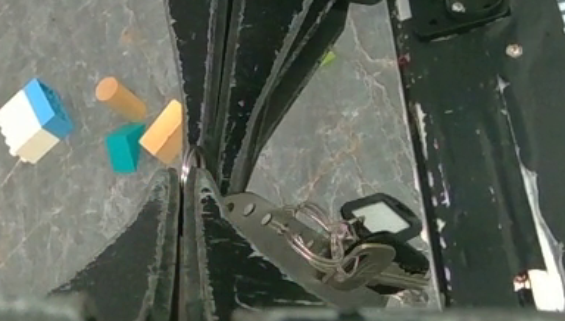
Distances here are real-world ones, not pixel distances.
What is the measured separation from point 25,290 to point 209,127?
479 mm

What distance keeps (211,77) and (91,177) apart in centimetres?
47.0

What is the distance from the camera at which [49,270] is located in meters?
0.565

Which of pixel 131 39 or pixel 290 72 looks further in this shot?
pixel 131 39

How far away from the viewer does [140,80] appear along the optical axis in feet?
2.010

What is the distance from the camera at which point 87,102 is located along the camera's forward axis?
62.8 cm

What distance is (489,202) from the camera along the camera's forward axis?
448mm

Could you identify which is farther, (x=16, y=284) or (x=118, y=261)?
(x=16, y=284)

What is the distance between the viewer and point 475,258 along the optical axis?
43.9cm

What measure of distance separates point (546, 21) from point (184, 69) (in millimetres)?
401

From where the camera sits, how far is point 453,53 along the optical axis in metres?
0.498

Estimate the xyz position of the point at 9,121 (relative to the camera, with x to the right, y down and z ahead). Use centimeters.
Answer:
(-27.8, -3.9, 61.6)

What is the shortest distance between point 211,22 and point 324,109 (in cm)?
38.4

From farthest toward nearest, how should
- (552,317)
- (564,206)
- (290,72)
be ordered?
(564,206) > (290,72) > (552,317)

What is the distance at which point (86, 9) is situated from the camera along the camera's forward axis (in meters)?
0.686

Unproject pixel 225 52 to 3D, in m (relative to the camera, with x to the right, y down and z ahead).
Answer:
(-0.014, -0.025, 0.147)

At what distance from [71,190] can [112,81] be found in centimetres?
11.7

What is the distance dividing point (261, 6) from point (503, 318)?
0.110m

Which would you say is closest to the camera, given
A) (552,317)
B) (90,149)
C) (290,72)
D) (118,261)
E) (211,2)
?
(552,317)

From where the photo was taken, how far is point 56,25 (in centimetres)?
69.6

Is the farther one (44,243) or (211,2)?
(44,243)

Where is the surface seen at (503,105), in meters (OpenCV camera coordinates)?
(0.152, -0.040, 0.469)

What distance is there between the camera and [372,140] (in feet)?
1.628
